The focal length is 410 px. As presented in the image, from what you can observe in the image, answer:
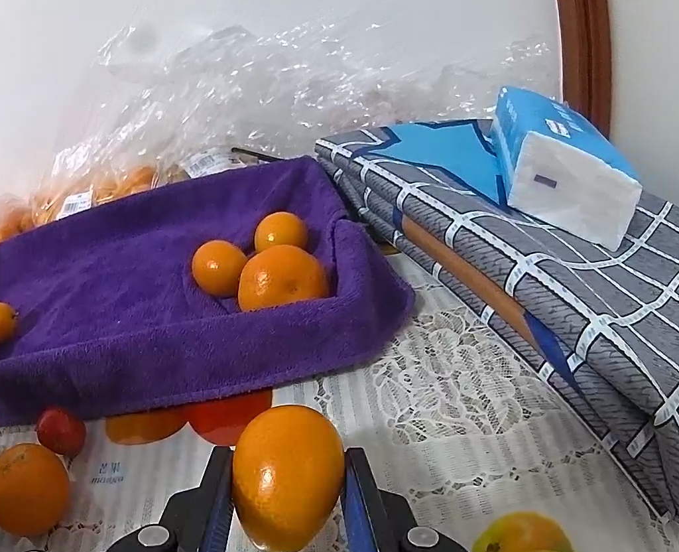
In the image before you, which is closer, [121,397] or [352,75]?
[121,397]

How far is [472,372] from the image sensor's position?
0.173m

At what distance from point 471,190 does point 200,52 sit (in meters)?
0.349

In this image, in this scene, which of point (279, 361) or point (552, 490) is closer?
point (552, 490)

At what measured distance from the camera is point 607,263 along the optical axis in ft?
0.709

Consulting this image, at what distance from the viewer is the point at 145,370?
159mm

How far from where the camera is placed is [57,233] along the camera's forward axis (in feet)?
1.025

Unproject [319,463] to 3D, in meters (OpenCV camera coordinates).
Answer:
(-0.004, 0.047, 0.094)

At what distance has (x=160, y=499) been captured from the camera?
0.129m

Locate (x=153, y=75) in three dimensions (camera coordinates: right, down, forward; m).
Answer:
(-0.204, -0.246, 0.404)

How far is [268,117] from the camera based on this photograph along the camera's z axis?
41.0cm

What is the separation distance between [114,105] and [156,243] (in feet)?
0.801

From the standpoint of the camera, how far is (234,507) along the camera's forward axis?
0.094m

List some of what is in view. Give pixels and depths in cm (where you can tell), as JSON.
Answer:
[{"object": "large orange", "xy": [286, 475], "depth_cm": 9.0}, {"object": "blue tissue pack", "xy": [559, 170], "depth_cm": 21.9}, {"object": "folded grey checked cloth", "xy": [613, 302]}]

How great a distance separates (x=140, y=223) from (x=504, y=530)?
33.7cm

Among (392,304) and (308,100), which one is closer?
(392,304)

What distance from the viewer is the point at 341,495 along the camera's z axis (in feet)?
0.330

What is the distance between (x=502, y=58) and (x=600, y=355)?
0.476m
